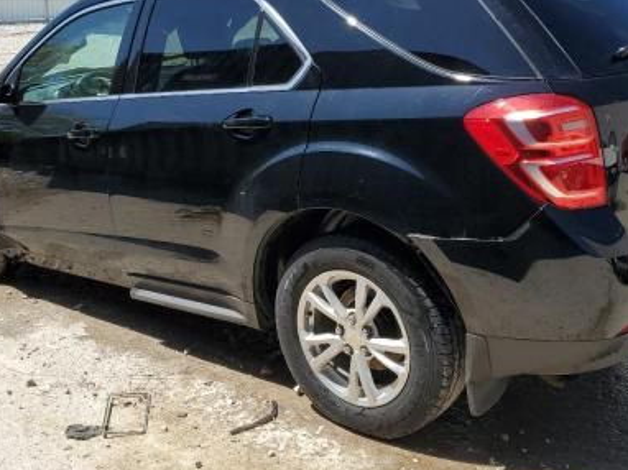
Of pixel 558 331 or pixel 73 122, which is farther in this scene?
pixel 73 122

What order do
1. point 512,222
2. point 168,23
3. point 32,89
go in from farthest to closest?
point 32,89, point 168,23, point 512,222

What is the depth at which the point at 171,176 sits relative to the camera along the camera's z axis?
3.86 metres

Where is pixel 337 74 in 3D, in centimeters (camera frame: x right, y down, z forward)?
(9, -60, 327)

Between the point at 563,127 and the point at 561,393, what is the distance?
1481 mm

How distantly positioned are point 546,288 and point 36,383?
238 centimetres

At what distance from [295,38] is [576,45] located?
42.7 inches

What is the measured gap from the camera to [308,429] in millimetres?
3592

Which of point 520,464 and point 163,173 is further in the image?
point 163,173

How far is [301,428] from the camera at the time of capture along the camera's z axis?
360 cm

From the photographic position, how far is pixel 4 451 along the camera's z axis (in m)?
3.44

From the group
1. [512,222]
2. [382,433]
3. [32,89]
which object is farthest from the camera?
[32,89]

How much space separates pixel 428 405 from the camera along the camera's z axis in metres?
3.21

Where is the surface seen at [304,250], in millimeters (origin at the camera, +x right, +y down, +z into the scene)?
(-36, 60, 3441)

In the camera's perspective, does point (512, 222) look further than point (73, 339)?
No

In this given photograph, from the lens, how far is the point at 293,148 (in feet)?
11.0

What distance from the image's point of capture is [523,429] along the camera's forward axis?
3.53 metres

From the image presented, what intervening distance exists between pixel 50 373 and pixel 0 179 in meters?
1.29

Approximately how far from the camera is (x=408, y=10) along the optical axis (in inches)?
124

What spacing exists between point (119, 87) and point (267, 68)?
0.99 meters

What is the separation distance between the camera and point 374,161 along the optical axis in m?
3.09

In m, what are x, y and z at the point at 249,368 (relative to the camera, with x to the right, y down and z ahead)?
(-0.31, 0.63, 4.18)

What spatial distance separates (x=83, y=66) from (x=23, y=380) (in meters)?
1.61
